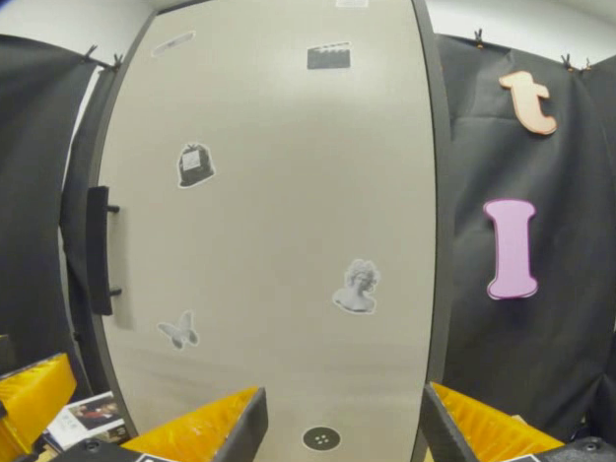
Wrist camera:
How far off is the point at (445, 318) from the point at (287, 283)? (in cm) About 15.3 cm
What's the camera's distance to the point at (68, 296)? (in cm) About 82.2 cm
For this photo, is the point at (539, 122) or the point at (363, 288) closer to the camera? The point at (363, 288)
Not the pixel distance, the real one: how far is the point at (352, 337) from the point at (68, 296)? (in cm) About 101.2 cm
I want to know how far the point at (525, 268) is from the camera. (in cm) About 80.5 cm
